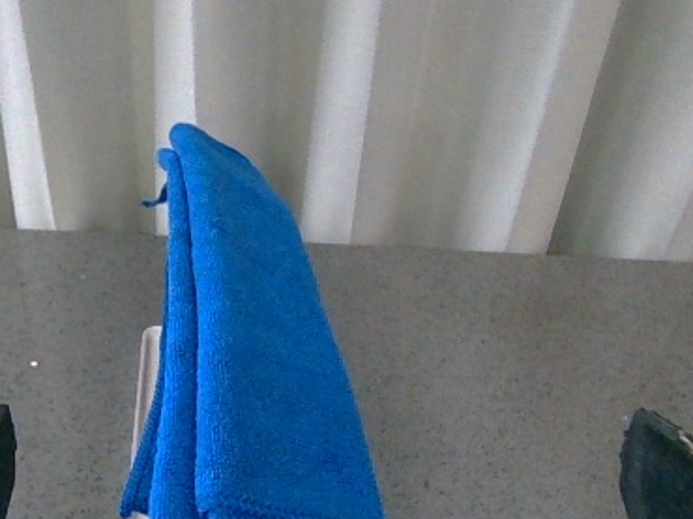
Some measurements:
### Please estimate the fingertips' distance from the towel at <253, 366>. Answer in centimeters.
22.8 centimetres

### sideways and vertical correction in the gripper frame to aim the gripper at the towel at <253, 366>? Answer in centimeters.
left 0.4 centimetres and down 12.7 centimetres

